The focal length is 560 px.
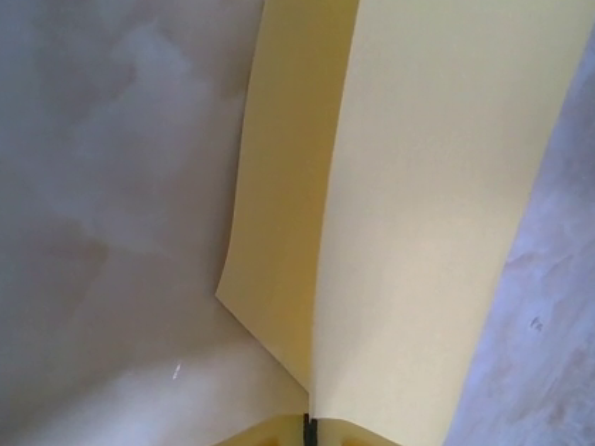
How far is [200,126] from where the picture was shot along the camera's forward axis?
85 mm

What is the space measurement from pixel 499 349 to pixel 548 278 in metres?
0.033

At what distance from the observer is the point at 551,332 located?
0.777 ft

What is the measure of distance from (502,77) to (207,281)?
0.081 meters

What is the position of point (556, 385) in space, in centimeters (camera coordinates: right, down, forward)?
(13.2, 8.3, 27.7)

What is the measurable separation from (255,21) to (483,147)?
0.072 meters

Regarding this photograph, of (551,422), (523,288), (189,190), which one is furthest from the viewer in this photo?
(551,422)

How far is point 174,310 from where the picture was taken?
0.315 feet

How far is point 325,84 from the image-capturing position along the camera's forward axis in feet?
0.286

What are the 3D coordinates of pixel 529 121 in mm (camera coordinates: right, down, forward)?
(60, -27, 145)

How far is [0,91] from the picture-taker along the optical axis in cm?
6.6

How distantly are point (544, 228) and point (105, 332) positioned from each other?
15.2 cm

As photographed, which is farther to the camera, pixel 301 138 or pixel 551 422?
pixel 551 422

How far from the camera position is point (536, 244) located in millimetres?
188

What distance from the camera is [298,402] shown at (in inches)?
5.19

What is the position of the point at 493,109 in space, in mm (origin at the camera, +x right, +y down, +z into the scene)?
(46, -26, 130)

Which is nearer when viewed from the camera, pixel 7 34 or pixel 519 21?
pixel 7 34

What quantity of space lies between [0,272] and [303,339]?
0.050 m

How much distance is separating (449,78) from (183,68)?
0.189 feet

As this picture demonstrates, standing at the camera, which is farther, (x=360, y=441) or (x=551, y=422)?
(x=551, y=422)

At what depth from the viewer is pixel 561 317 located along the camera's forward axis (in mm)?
238

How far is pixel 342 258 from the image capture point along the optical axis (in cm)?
11.0

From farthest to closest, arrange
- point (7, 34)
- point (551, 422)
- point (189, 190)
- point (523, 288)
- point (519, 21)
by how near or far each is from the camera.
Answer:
1. point (551, 422)
2. point (523, 288)
3. point (519, 21)
4. point (189, 190)
5. point (7, 34)
